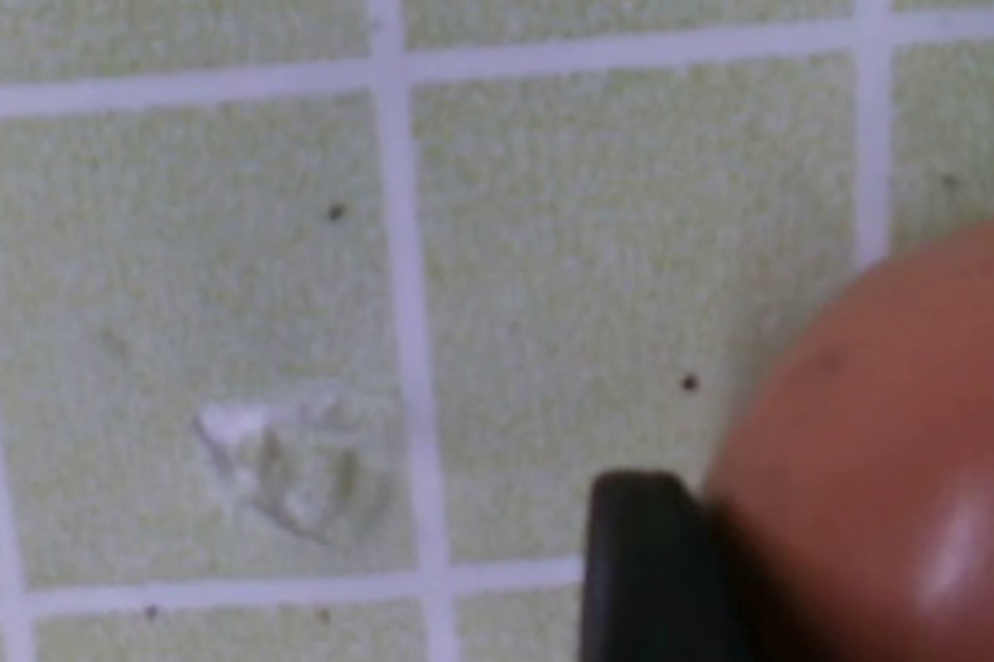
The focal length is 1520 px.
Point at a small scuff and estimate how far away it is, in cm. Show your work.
Position in the image: (295, 457)
Edges: (211, 465), (394, 465)
Apparent size = 394 - 211 = 183 px
Real size ~ 1.7 cm
Distance from the camera = focal length * real size / apparent size = 1520 * 1.7 / 183 = 14.1 cm
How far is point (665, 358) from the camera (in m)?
0.14
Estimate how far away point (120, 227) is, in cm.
13.7
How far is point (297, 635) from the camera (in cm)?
14.7
